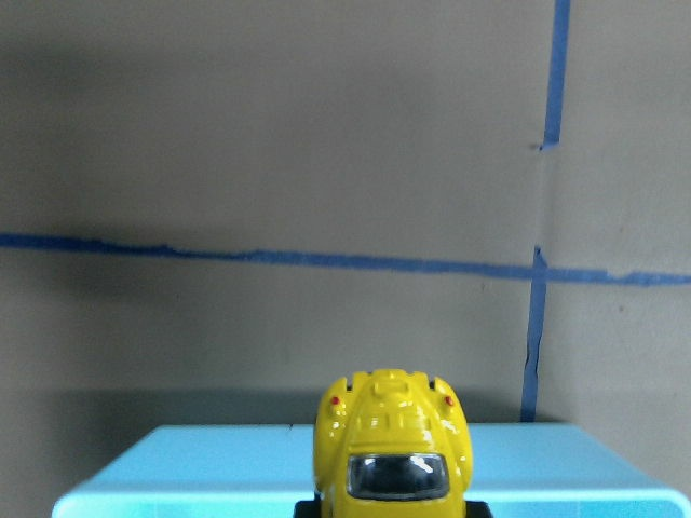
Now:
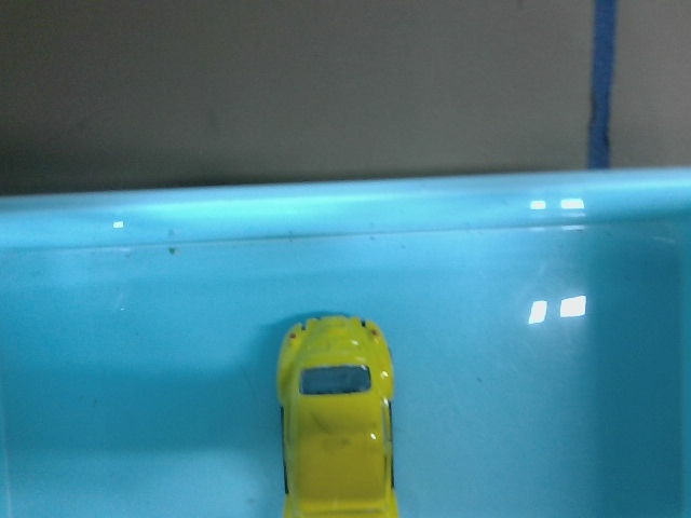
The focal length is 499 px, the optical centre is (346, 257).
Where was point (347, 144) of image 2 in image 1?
hidden
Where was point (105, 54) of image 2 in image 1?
[223, 312]
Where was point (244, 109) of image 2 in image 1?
[311, 352]
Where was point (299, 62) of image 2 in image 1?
[349, 323]
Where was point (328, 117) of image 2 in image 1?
[366, 359]
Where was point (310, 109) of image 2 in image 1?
[355, 354]
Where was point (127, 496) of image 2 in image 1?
out of view
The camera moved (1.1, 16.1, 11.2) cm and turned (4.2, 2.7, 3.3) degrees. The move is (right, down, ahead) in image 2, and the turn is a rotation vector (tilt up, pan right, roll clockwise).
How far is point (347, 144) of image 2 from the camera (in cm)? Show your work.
Same point in image 1: hidden, so can't triangulate
Depth ≈ 23.0 cm
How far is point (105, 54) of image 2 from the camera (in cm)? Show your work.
Same point in image 1: (223, 312)
Lens distortion: small
Without the rotation = (223, 312) rotated by (-4.2, -2.7, -3.3) degrees = (201, 358)
Parallax in y = 358 − 54 = 304 px
Pixels from centre = 358 − 257 = 101 px
Depth = (focal length × move down − pixels from centre × move ahead) / parallax = (499 × 16.1 − 101 × 11.2) / 304 = (8033.9 − 1131.2) / 304 = 6902.7 / 304 = 22.7 cm
